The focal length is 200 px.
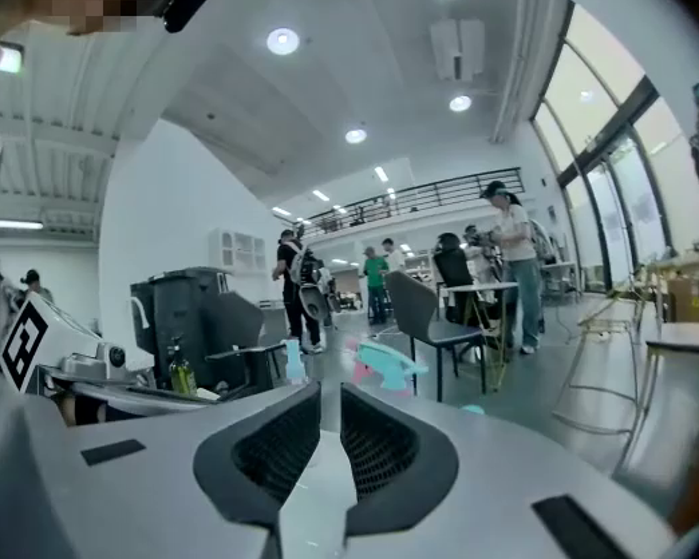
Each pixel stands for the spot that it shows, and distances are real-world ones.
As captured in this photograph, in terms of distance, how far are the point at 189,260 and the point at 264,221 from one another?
184.6cm

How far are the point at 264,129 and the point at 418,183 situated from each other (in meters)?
4.55

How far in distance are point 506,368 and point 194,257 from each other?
3.60 meters

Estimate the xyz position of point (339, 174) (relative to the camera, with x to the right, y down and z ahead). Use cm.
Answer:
(-26.1, -315.1, 568.0)

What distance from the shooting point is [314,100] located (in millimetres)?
3931

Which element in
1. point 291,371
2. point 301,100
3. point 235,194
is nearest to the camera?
point 291,371

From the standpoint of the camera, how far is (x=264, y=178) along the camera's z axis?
624.5cm

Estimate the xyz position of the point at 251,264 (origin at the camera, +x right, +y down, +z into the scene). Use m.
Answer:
(-1.619, -0.264, 3.093)

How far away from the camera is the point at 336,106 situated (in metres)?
4.15

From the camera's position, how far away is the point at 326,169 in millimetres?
5698

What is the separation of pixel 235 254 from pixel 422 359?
2.90 meters

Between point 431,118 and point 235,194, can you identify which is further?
point 431,118

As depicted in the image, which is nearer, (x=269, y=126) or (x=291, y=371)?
(x=291, y=371)

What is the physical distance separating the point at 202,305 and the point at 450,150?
21.425 ft

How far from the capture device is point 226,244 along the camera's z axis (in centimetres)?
269.5

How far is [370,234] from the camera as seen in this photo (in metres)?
5.70

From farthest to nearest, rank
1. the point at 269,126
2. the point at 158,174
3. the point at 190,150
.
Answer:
the point at 269,126 > the point at 190,150 > the point at 158,174

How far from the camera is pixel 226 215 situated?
2.90m

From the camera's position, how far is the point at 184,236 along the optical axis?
85.35 inches

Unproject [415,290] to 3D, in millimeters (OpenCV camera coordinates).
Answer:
(344, 58, 1029)

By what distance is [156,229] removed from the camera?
1.81 metres

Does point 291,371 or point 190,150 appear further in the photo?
point 190,150

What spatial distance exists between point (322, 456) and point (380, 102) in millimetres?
5977
